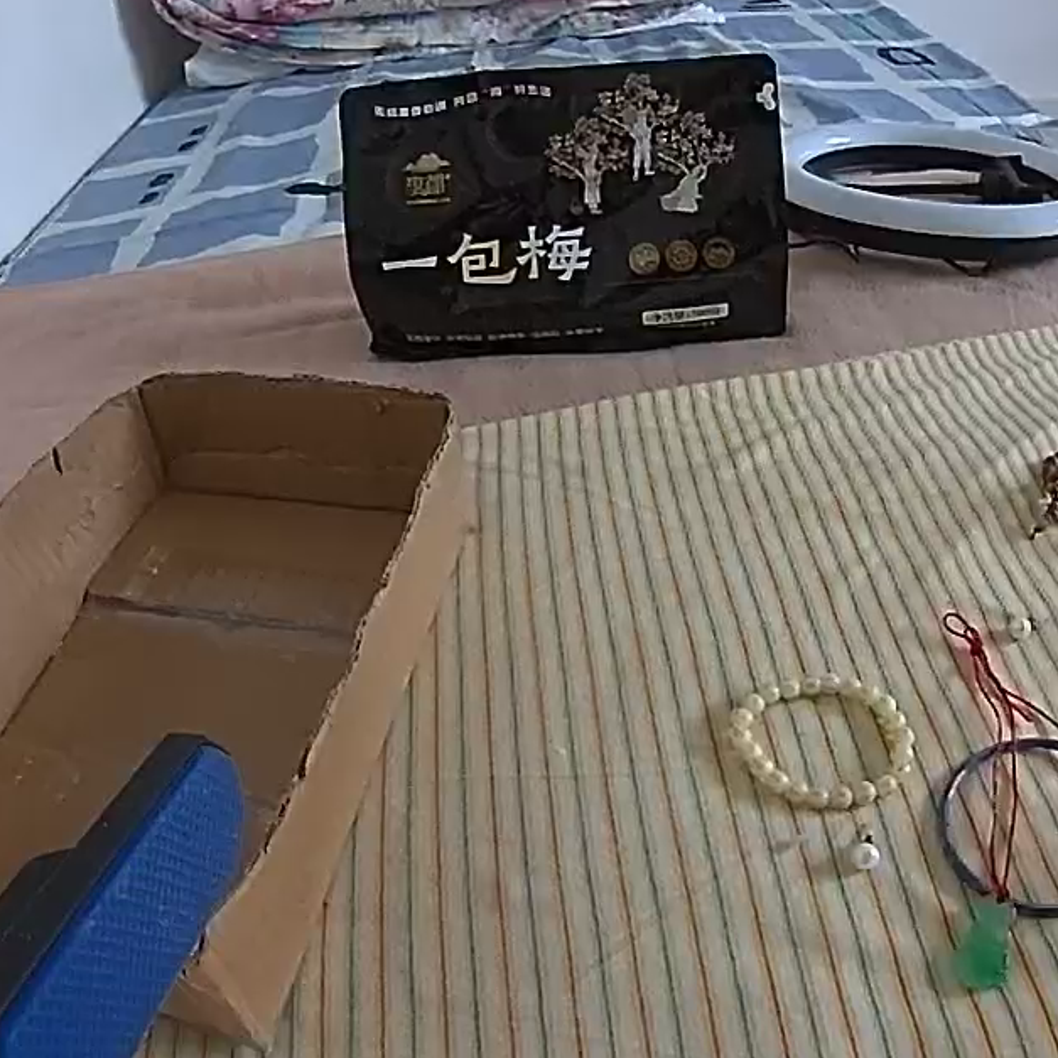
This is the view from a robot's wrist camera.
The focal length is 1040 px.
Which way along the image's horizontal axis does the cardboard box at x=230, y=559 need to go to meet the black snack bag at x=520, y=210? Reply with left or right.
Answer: right
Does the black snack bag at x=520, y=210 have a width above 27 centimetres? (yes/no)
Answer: no
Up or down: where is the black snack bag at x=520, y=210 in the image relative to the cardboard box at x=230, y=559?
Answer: up
